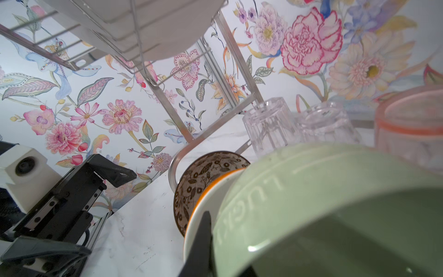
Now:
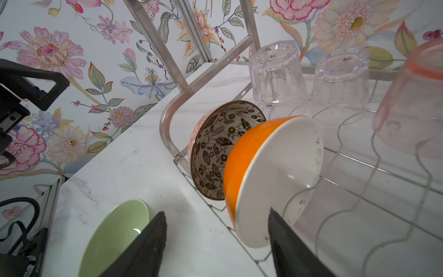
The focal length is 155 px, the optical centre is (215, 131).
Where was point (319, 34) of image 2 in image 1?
[335, 84]
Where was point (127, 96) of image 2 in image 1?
[168, 145]
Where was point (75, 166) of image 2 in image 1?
[121, 202]
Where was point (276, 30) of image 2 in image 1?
[292, 84]
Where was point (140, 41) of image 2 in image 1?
[182, 102]
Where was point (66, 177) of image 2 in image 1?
[113, 212]
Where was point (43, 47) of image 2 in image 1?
[118, 111]
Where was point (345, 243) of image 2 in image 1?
out of view
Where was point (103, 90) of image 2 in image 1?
[151, 140]
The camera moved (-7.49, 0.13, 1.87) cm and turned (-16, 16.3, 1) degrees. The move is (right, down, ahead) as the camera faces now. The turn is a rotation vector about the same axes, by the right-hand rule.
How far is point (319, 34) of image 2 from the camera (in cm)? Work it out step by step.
In image 1: (335, 84)
Lens distortion: small, but non-square pixels can throw off triangulation
Depth by eye ≈ 36.7 cm
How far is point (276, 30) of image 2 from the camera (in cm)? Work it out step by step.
In image 1: (292, 84)
Lens distortion: small, but non-square pixels can throw off triangulation
Depth by eye ≈ 43.7 cm
